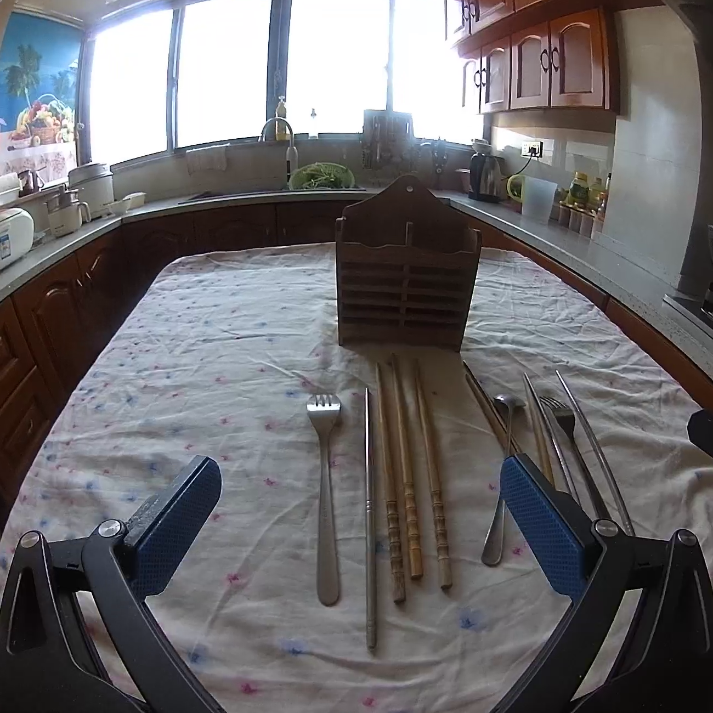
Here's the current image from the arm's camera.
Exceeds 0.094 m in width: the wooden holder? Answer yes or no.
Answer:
yes
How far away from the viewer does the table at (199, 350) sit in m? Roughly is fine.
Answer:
0.36 m
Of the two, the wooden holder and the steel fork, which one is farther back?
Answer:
the wooden holder
